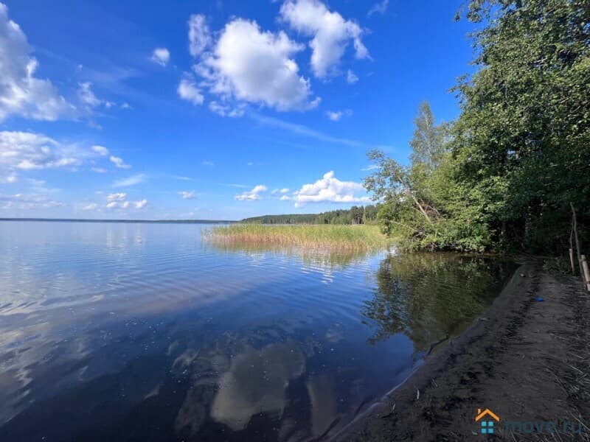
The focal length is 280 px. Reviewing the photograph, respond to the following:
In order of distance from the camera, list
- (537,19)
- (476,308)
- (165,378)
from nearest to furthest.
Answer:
(165,378), (476,308), (537,19)

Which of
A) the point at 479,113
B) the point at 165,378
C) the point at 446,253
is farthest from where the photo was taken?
the point at 446,253

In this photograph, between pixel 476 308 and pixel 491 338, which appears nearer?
pixel 491 338

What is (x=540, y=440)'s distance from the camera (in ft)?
7.33

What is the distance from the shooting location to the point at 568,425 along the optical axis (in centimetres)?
237

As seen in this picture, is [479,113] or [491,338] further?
[479,113]

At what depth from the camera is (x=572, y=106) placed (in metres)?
7.82

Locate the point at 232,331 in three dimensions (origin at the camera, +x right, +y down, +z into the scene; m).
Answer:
(-1.24, 2.19, 5.51)

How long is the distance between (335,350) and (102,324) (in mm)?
4765

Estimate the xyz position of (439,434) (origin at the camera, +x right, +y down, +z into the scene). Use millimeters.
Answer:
(1267, 1877, 2438)

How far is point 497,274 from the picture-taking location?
38.3ft

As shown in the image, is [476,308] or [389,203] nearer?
[476,308]

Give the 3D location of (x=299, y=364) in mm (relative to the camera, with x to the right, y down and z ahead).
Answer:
(73, 2196, 4246)

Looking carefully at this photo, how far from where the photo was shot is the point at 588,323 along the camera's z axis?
4914 millimetres

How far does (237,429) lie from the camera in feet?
9.47

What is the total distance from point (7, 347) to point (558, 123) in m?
13.9

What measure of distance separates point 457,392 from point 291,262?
11332 mm

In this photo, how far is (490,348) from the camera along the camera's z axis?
420cm

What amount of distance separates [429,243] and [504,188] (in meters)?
9.51

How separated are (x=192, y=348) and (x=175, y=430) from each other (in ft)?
6.36

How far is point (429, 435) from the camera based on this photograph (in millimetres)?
2434

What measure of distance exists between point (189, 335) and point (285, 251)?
13.4m

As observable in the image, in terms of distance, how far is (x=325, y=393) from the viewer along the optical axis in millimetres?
3508
